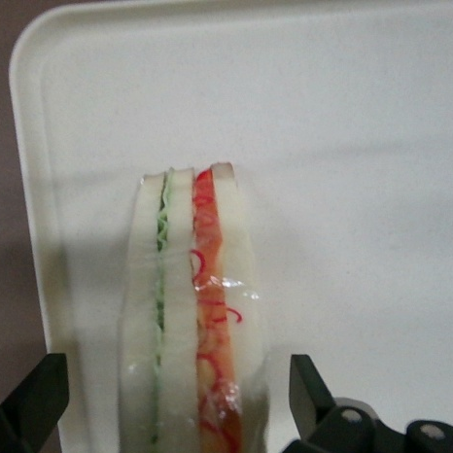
Along the gripper's own axes, the sandwich @ (192,321) is offset from the fingertips by 0.6 centimetres to the right, 2.8 centimetres up and 2.6 centimetres back.
